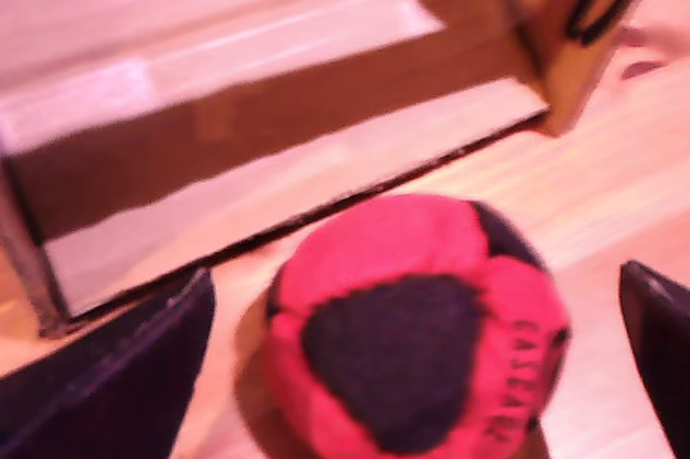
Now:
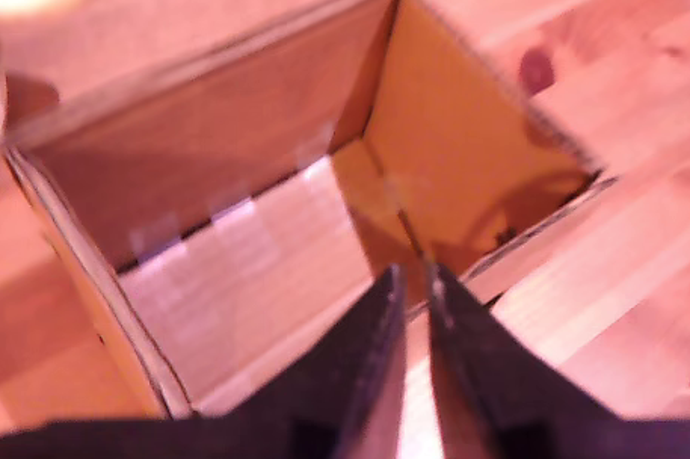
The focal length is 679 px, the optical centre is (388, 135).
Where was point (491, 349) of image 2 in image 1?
on the gripper
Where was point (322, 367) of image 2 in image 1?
on the gripper
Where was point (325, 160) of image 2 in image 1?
out of view
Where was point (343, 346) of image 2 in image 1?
on the gripper
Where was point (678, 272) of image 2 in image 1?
out of view
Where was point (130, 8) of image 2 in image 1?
out of view
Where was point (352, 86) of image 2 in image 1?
out of view
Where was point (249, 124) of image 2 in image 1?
out of view
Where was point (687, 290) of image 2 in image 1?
out of view
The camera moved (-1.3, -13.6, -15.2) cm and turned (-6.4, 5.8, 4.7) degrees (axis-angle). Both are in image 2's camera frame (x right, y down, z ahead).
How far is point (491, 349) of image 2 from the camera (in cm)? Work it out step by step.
In image 1: it moves with the camera, so can't triangulate
Depth by eye ≈ 9.3 cm
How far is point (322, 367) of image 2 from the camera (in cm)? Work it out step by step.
In image 1: it moves with the camera, so can't triangulate
Depth by eye ≈ 8.9 cm
